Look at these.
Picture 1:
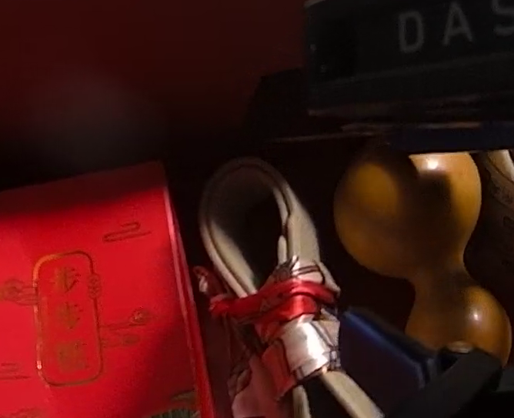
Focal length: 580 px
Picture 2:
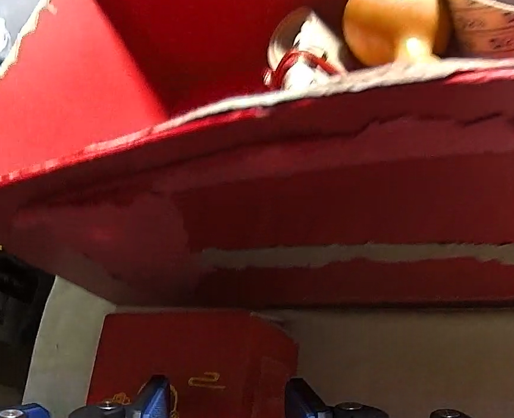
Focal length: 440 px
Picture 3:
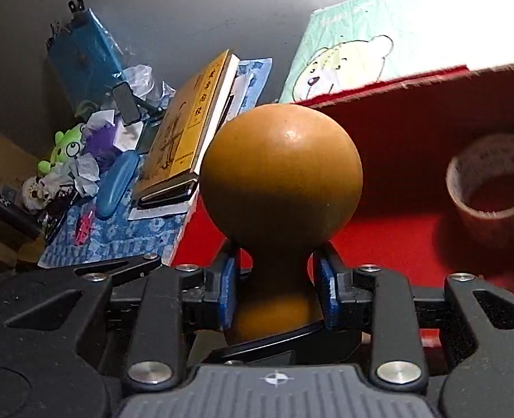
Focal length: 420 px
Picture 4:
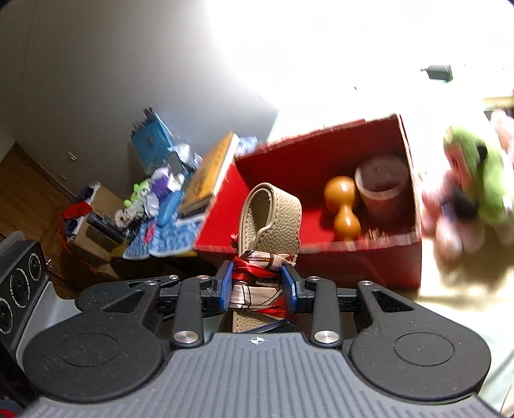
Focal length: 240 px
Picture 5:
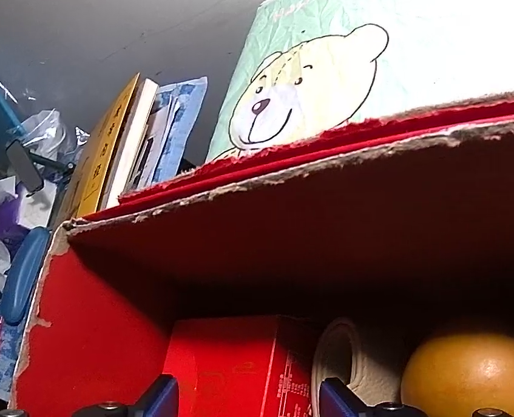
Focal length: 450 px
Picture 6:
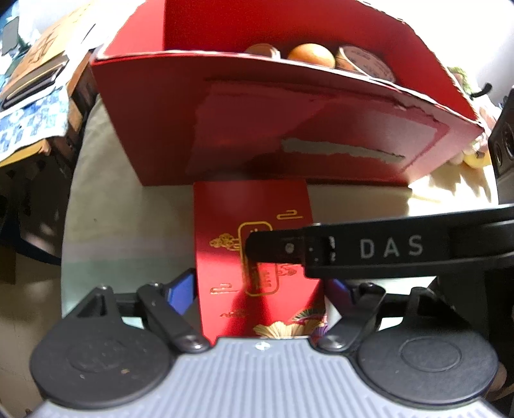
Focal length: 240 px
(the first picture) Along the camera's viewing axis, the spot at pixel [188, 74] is 0.187 m out.
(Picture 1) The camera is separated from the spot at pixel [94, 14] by 0.155 m.
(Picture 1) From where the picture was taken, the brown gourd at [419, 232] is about 0.196 m away.
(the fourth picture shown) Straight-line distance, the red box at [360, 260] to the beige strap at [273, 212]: 0.122 m.
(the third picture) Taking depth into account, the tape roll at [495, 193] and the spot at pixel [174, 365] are 0.355 m apart.
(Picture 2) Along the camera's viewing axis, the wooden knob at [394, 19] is 0.197 m out.
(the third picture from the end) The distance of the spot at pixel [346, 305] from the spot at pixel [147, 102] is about 0.998 m.
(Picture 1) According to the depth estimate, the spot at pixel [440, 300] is 0.194 m from the camera.
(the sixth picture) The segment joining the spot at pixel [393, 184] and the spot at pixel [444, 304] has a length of 0.203 m.
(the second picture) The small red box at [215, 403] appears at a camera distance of 0.147 m.
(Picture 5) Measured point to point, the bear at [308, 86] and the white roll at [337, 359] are 0.240 m apart.
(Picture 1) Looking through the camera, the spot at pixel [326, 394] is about 0.173 m away.
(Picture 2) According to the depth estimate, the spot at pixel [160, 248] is 0.150 m from the camera.
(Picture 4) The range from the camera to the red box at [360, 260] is 0.213 m.
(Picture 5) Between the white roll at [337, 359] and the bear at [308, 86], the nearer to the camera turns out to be the white roll.
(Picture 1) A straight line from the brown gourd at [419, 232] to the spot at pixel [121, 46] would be 0.118 m long.
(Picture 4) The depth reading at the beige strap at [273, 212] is 0.143 m.
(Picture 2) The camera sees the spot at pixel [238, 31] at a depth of 0.286 m.
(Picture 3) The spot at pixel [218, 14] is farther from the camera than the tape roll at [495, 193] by 0.426 m.
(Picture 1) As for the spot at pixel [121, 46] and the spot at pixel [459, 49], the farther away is the spot at pixel [121, 46].
